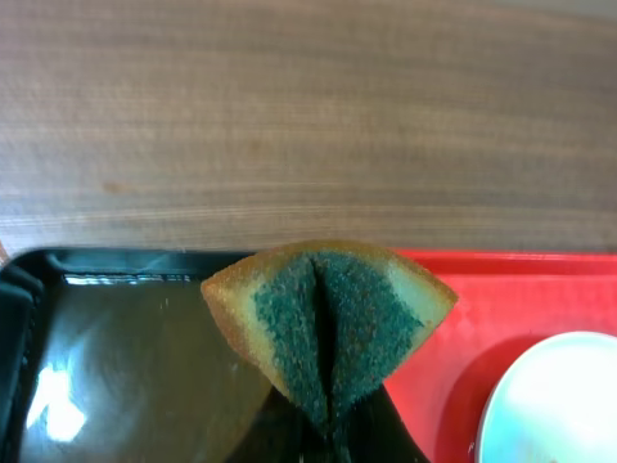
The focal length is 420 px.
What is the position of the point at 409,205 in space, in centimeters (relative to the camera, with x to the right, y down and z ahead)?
(7.9, -2.1, 32.4)

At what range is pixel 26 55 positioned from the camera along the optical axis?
318mm

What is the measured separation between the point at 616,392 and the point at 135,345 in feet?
1.091

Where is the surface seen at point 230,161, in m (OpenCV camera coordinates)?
(-0.057, -0.052, 0.313)

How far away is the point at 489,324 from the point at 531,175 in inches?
5.70

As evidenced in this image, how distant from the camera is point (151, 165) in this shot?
30.3cm

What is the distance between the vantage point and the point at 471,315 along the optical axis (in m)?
0.297

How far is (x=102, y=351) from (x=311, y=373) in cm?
22.1

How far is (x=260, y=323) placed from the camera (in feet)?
0.251

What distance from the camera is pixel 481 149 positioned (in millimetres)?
354

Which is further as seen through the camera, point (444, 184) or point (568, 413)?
point (444, 184)

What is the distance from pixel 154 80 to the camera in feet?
1.075

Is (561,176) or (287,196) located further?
(561,176)

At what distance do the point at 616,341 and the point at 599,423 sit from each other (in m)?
0.059

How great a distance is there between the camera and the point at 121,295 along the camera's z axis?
0.266 m

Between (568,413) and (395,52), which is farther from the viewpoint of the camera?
(395,52)

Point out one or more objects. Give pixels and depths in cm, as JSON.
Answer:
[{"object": "black tray", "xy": [111, 373], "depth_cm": 25.0}, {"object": "plate", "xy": [594, 407], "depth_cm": 28.3}, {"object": "red tray", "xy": [562, 322], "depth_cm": 30.6}]

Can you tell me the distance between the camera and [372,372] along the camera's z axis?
2.95 inches
